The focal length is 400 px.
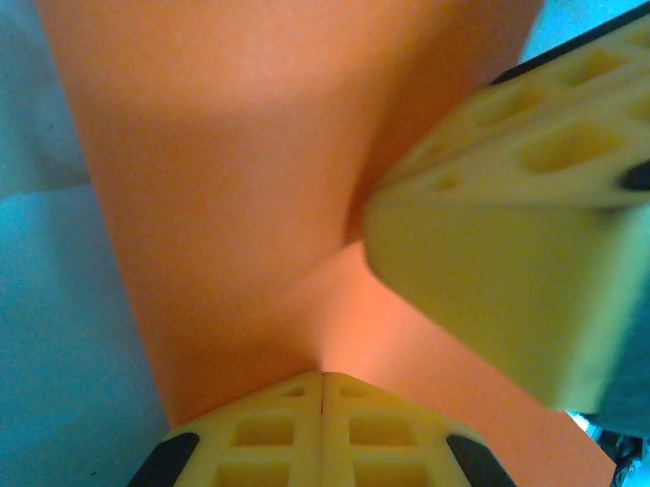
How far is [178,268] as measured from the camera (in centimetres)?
6.3

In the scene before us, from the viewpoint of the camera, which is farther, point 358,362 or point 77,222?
point 358,362

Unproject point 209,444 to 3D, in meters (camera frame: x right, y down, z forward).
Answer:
(-0.017, 0.031, 0.062)

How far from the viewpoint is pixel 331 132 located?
6.7 cm

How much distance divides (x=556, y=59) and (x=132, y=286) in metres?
0.08

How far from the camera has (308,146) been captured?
66mm

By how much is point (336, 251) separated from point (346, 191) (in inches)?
0.49

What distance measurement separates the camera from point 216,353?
0.235 feet

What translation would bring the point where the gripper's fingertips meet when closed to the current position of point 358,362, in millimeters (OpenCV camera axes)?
(9, -6, 2)

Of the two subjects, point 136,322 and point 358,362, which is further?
point 358,362

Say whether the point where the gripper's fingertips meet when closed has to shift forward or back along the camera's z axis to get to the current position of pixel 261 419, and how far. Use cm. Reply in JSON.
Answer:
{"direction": "back", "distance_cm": 2.2}

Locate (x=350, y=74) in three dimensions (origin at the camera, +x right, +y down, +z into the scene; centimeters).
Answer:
(0.5, -2.8, 6.3)

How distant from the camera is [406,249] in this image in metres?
0.06

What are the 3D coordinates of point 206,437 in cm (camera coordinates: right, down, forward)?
(-1.8, 3.1, 6.4)

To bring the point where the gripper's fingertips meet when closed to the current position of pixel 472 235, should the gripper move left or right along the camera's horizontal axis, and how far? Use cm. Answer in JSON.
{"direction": "right", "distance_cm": 1.8}

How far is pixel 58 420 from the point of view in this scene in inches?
2.39

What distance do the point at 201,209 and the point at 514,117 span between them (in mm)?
53

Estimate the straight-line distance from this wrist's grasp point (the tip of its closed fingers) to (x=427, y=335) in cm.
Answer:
3.6

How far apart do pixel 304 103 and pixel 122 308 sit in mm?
44

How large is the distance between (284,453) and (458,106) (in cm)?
7.2

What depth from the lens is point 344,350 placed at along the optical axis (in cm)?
9.2

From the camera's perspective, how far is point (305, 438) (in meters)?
0.06

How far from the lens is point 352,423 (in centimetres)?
7.1
